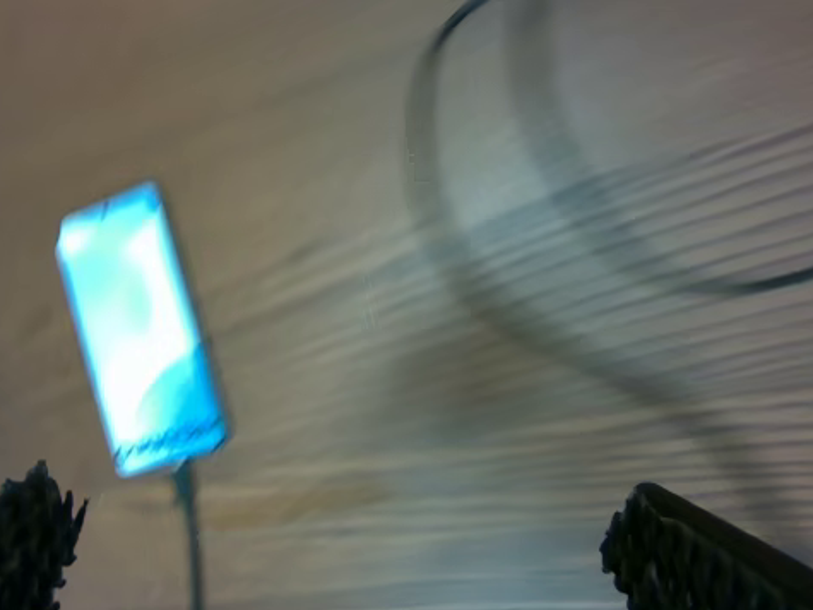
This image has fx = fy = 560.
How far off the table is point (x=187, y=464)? 0.0 cm.
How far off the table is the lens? 29.8 cm.
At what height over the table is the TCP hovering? 20.6 cm.
